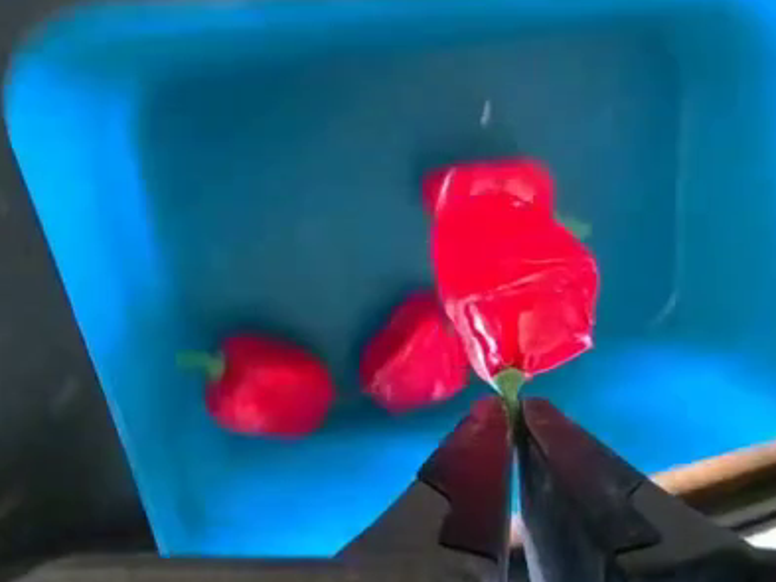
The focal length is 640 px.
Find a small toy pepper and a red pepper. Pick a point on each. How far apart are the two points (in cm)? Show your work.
Small toy pepper: at (271, 389), depth ≈ 18.2 cm
Red pepper: at (411, 371), depth ≈ 19.2 cm
Offset in the image plane ≈ 4.0 cm
Depth offset = 19.2 - 18.2 = 1.0 cm
Distance = sqrt(offset in the image plane^2 + depth offset^2) = sqrt(4.0^2 + 1.0^2) = 4.1 cm
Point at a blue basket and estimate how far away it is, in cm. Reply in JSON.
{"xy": [232, 123], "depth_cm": 17.6}
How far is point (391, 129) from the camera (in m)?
0.189
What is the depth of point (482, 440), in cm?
8.5
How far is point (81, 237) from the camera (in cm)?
12.2
